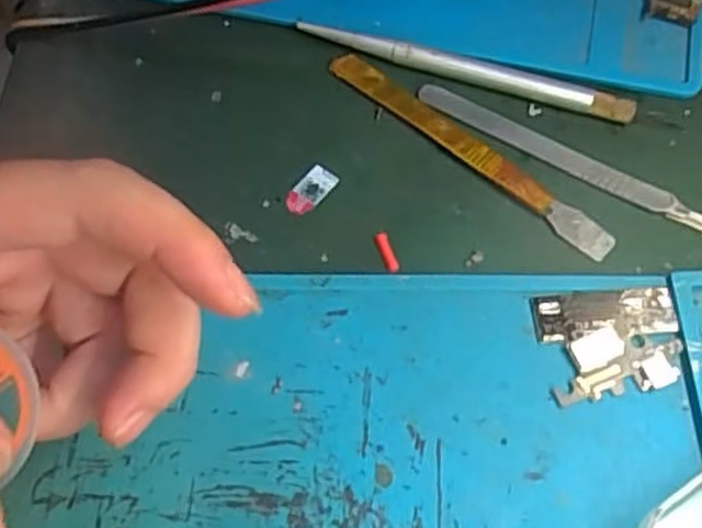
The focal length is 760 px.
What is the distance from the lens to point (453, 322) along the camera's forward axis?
24.0cm

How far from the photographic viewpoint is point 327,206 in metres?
0.264

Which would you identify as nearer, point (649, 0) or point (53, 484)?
point (53, 484)

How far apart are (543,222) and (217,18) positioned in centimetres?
14.9

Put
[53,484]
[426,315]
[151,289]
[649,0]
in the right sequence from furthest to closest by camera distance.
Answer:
1. [649,0]
2. [426,315]
3. [53,484]
4. [151,289]

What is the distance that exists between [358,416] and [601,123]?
5.52 inches

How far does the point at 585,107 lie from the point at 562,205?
4.3 centimetres

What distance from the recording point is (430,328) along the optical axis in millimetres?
238

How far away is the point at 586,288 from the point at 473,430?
61mm

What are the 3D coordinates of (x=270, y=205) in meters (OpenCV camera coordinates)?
(-0.028, -0.020, 0.262)

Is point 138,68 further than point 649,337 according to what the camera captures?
Yes

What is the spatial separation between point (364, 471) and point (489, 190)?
0.105 meters

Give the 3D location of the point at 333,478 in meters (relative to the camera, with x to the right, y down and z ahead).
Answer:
(-0.005, 0.061, 0.219)

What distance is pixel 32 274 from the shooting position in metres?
0.198

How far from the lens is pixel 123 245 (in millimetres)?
173

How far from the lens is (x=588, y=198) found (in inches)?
10.37

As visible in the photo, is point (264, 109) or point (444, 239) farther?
point (264, 109)

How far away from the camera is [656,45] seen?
291 millimetres

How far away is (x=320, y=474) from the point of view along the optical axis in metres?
0.219

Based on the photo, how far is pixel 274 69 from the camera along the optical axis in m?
0.292

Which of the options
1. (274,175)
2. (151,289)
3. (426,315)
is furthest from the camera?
(274,175)

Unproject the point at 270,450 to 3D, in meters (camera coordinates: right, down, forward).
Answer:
(-0.023, 0.054, 0.221)

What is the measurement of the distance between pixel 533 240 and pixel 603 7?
109 millimetres
